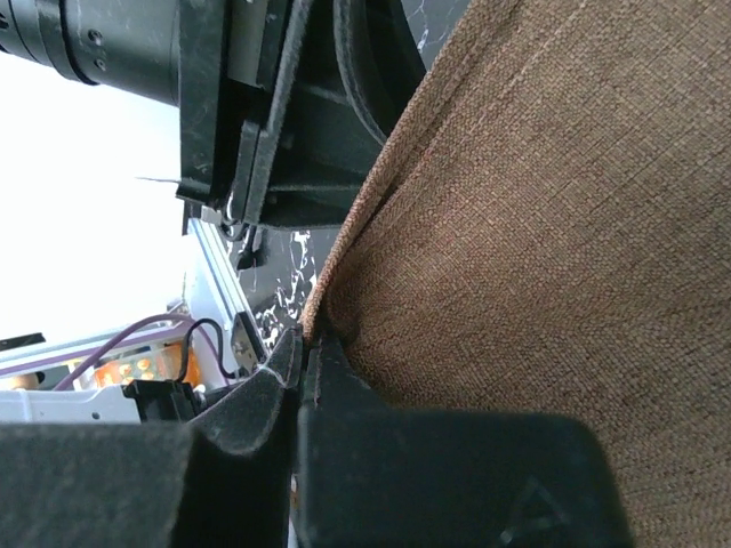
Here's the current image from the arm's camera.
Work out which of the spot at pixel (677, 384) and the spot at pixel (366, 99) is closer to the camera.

the spot at pixel (677, 384)

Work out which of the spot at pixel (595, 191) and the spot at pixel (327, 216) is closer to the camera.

the spot at pixel (595, 191)

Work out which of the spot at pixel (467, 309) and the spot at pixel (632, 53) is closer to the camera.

the spot at pixel (632, 53)

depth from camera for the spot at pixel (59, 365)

around 663 mm

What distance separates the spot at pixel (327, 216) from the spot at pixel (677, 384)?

around 119 mm

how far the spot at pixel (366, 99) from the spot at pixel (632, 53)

around 62 mm

